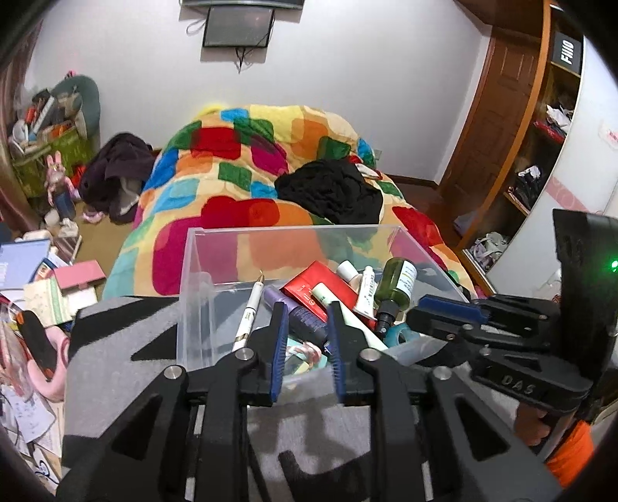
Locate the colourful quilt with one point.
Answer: x=239, y=185
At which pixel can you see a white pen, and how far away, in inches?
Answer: x=249, y=309, 9 in
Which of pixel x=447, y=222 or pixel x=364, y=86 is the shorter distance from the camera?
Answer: pixel x=364, y=86
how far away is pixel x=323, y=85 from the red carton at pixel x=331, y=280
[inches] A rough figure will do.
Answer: 64 in
